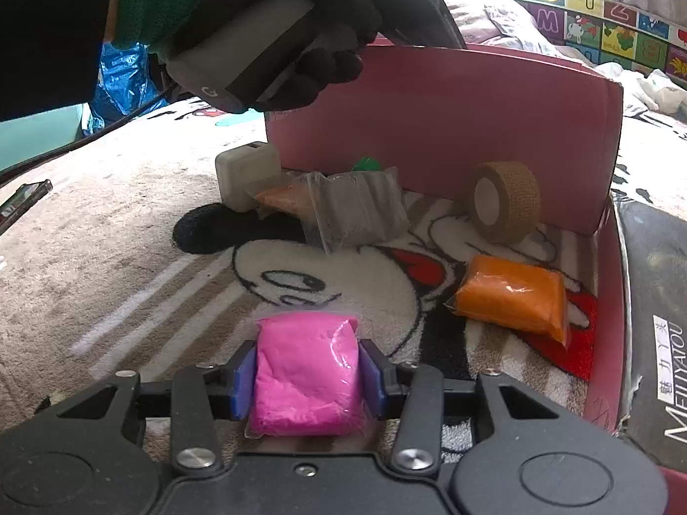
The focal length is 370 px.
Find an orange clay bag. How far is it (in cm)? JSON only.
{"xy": [514, 299], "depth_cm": 14.0}
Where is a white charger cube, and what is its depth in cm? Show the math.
Position in the image: (247, 177)
Edge pixels: (218, 183), (281, 170)
Size in the image = √((281 − 218)² + (183 − 170)²) = 64 px
True size ≈ 4.6 cm
Depth = focal length × true size / size in the image = 370 × 4.6 / 64 = 26.6 cm
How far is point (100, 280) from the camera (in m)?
0.207
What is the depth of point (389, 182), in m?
0.208
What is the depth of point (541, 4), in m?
1.006
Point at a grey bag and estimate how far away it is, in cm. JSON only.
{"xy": [358, 206], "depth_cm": 20.2}
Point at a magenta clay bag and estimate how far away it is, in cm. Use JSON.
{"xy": [306, 373], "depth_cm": 11.3}
